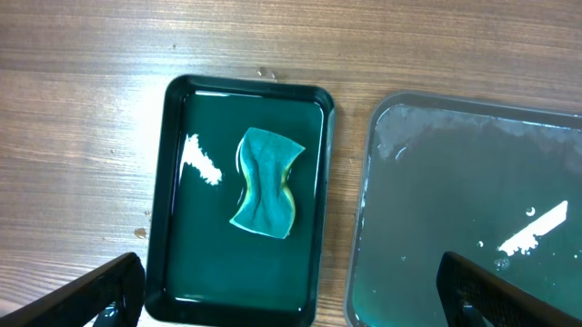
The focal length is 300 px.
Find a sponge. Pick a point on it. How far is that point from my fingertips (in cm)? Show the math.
Where the fingertips would meet: at (288, 268), depth ≈ 9.5 cm
Sponge: at (264, 217), depth ≈ 32.7 cm
Ahead = object depth − fingertip depth = 32.7 − 9.5 = 23.2 cm
Right of the fingertips ≈ -2.9 cm
Down from the fingertips ≈ 2.5 cm
Total distance = √(ahead² + right² + down²) = √(23.2² + (-2.9)² + 2.5²) = 23.5 cm
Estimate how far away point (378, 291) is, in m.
0.352
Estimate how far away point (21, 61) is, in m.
0.366
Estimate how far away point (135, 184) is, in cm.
35.9
